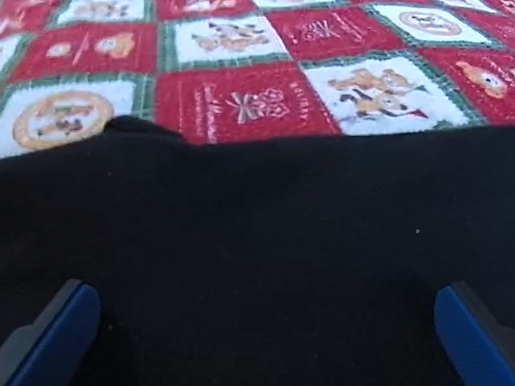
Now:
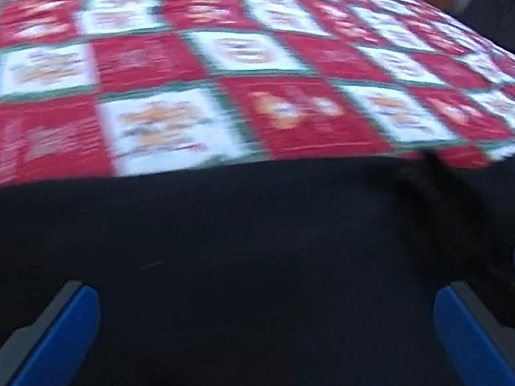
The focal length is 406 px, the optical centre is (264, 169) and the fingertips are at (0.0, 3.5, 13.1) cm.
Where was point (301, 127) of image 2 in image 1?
[509, 97]
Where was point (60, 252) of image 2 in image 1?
[311, 217]
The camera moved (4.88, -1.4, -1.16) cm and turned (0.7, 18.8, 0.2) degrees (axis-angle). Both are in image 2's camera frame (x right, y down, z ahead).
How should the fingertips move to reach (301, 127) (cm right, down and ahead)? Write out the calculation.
Match in image 1: (509, 97)
Lens distortion: too large to triangulate
Estimated depth ≈ 26.2 cm
Right of the camera = (x − centre x) × depth ÷ focal length = (301 − 264) × 26.2 ÷ 406 = 2.4 cm
Down from the camera = (y − centre y) × depth ÷ focal length = (127 − 169) × 26.2 ÷ 406 = -2.7 cm
Offset = (right, down, depth) − fingertips = (2.4, -2.7, 26.2) − (0.0, 3.5, 13.1) = (2.4, -6.2, 13.1) cm
Between the fingers? no
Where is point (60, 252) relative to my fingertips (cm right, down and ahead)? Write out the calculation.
Match in image 1: (311, 217)
Lens distortion: too large to triangulate
Estimated depth ≈ 13.4 cm
Right of the camera ≈ -7.5 cm
Down from the camera ≈ 3.1 cm
Offset = (right, down, depth) − fingertips = (-7.5, 3.1, 13.4) − (0.0, 3.5, 13.1) = (-7.5, -0.4, 0.3) cm
Between the fingers? no
